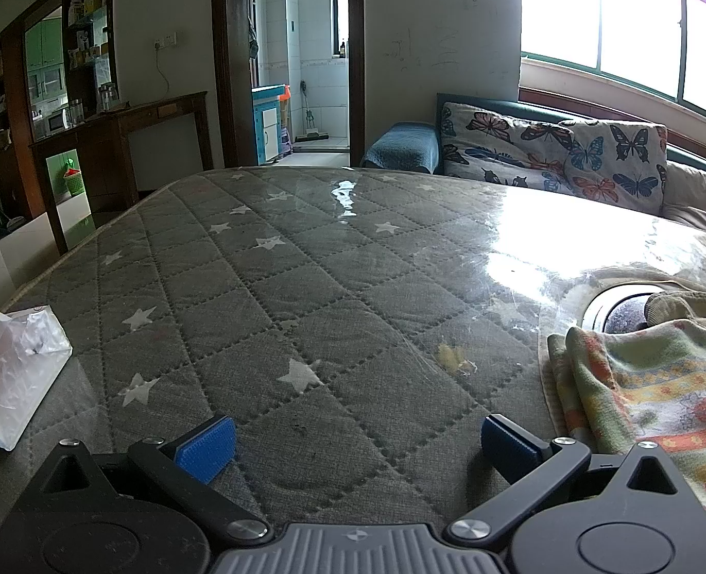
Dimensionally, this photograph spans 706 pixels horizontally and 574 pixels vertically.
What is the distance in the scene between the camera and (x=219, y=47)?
71.58 inches

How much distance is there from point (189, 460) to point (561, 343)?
0.183 metres

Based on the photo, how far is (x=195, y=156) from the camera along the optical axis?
2158 millimetres

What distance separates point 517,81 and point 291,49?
291.6cm

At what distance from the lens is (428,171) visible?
1112 millimetres

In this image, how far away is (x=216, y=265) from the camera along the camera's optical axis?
0.926ft

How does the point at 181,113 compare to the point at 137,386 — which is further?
the point at 181,113

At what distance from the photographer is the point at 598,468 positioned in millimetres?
75

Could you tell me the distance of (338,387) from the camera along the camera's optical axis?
17.6cm

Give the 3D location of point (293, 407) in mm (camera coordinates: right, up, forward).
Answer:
(-27, -54, 164)

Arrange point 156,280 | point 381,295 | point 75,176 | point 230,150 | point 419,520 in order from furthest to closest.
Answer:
point 75,176 > point 230,150 > point 156,280 > point 381,295 > point 419,520

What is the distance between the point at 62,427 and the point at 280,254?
0.654 ft

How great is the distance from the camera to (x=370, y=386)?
6.93 inches

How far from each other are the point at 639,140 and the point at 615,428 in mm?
1899

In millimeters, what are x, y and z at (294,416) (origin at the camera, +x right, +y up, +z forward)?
(-26, -57, 161)

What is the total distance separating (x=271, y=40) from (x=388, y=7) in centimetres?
256.8

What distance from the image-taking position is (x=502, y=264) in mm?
278

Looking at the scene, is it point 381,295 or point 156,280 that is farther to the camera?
point 156,280

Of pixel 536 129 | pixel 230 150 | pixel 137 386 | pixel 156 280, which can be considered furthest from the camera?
pixel 230 150

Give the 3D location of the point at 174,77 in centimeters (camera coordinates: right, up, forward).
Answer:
(-110.9, 134.2, 195.0)

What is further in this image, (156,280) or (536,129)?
(536,129)

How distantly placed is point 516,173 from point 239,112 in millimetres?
1628

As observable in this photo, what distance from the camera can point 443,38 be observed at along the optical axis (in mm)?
1581
